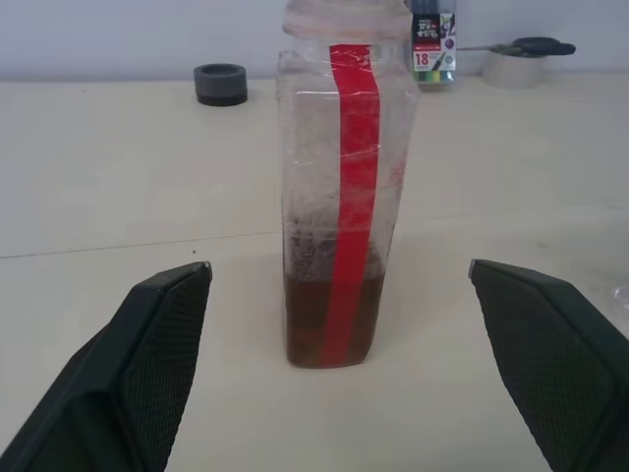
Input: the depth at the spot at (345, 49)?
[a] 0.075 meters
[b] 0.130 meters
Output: [b] 0.130 meters
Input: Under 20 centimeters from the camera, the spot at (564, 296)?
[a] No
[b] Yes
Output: [b] Yes
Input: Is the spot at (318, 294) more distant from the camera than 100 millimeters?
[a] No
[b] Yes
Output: [b] Yes
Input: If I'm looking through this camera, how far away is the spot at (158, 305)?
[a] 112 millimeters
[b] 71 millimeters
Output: [b] 71 millimeters
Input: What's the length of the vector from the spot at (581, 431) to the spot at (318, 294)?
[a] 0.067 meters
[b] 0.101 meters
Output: [b] 0.101 meters
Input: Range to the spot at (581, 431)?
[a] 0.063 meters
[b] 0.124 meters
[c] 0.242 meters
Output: [a] 0.063 meters
